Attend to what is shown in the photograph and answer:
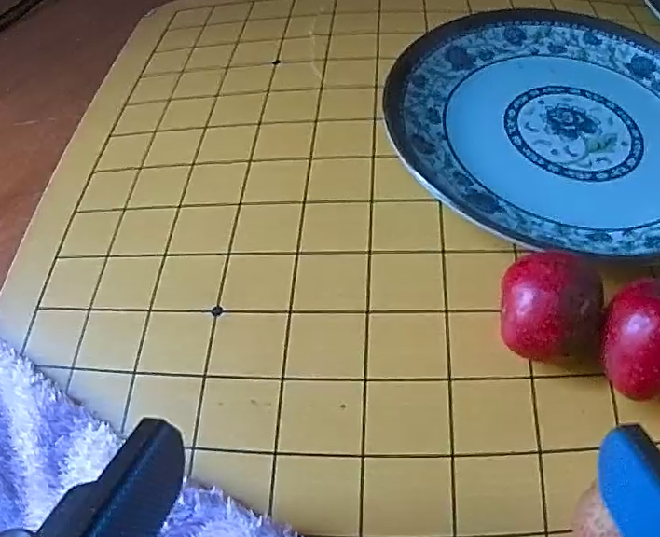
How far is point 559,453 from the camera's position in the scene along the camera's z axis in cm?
13.8

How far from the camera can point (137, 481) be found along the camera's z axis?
3.54 inches

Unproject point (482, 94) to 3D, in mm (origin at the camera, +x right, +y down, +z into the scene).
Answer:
(61, -71, 219)

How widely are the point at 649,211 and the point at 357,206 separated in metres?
0.10

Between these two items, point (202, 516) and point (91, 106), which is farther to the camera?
point (91, 106)

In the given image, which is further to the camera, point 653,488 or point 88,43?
point 88,43

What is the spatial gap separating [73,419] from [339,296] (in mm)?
90

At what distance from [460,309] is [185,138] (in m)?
0.14

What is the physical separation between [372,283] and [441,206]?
1.54 inches

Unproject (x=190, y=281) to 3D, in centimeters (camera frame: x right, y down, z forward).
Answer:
(-4.6, 0.4, 18.6)

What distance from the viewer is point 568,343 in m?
0.14

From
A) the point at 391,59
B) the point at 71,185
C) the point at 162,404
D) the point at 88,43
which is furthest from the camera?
the point at 88,43

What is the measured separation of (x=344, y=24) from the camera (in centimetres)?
27.0

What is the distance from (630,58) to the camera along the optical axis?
0.22m

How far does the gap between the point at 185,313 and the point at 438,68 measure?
0.14 m

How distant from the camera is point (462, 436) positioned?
0.14 meters

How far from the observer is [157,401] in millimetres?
161

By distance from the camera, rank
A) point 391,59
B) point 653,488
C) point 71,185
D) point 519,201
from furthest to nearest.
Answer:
point 391,59
point 71,185
point 519,201
point 653,488

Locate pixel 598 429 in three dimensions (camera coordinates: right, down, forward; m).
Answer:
(0.073, 0.045, 0.140)

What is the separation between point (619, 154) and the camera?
19.3cm

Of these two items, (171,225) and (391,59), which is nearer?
(171,225)

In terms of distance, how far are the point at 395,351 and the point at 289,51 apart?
16.5 cm

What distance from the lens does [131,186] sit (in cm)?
21.7
